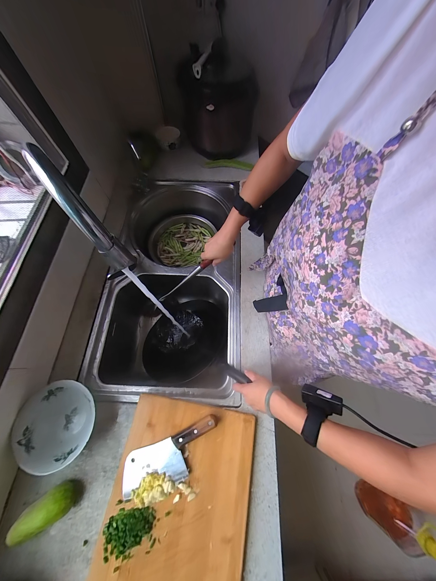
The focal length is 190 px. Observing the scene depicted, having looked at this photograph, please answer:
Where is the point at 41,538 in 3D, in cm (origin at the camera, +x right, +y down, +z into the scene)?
(-35.8, 50.3, 38.4)

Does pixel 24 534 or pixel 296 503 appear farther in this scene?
pixel 296 503

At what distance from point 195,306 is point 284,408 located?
0.48 metres

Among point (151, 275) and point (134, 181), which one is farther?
point (134, 181)

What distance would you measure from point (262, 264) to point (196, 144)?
1.826ft

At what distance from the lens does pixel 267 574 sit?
1.224ft

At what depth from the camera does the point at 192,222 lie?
88.9cm

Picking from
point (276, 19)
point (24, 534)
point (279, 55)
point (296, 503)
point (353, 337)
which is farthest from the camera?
point (296, 503)

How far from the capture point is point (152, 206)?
75.5 centimetres

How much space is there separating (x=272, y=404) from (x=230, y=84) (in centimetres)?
89.3

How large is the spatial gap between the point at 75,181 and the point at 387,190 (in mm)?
819

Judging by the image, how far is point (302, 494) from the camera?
3.523 feet

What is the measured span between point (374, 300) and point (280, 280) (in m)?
0.22

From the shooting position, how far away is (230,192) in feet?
2.53

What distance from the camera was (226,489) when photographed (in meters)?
0.41

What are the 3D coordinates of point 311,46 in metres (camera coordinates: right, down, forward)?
(0.335, -0.880, 0.681)

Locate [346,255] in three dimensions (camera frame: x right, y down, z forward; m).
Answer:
(0.125, -0.034, 0.184)

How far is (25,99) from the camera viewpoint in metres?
0.43

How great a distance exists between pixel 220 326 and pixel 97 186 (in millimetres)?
665

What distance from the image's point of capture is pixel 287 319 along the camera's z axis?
1.252 ft

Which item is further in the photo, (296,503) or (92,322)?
(296,503)

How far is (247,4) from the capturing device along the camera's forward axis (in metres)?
0.45

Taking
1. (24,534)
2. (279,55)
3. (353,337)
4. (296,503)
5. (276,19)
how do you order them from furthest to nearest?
(296,503) → (279,55) → (276,19) → (24,534) → (353,337)
